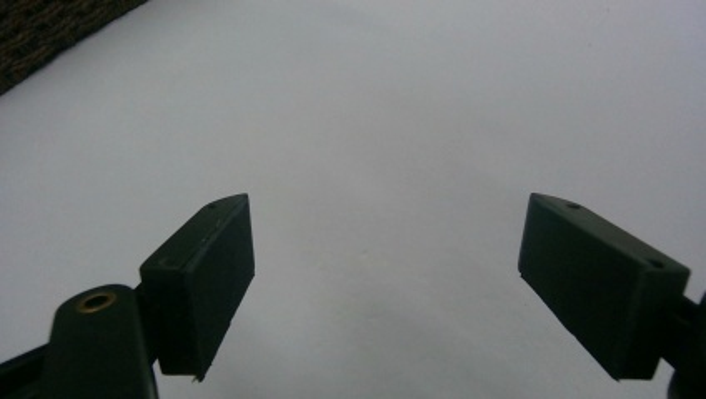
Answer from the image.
Query: depth of the spot at (698,105)
Reply in plain English.
Result: Looking through the camera, the spot at (698,105) is about 20.2 centimeters away.
Query: what is distance of the spot at (585,215) to the camera
Reply in plain English.
Result: From the lens, the spot at (585,215) is about 8.4 centimeters away.
Query: Determine whether the spot at (85,120) or the spot at (596,110) is closer to the camera. Reply in plain English.
Result: Comparing the spot at (85,120) and the spot at (596,110), the smaller distance from the camera belongs to the spot at (596,110).
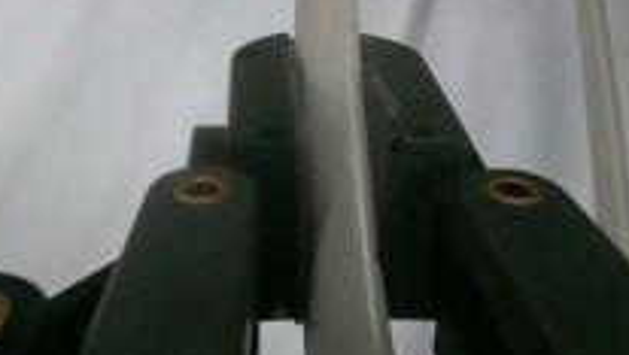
Query: depth of the spot at (284,283)
Reply in plain English.
Result: Looking through the camera, the spot at (284,283) is about 8.8 centimeters away.
Query: what is distance of the spot at (533,204) to the camera
Reply in plain English.
Result: From the lens, the spot at (533,204) is about 8.0 centimeters away.
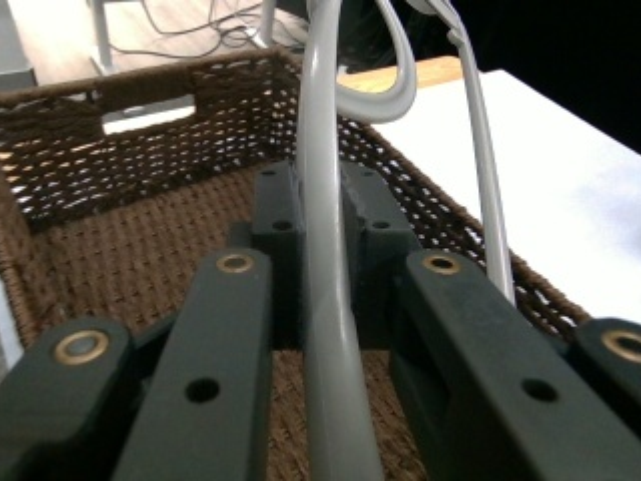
Query: depth of the spot at (383,319)
Reply in plain English.
Result: Looking through the camera, the spot at (383,319) is about 9.5 centimeters away.
Query: what is distance of the spot at (45,73) to the camera
Reply in plain English.
Result: From the lens, the spot at (45,73) is about 155.5 centimeters away.
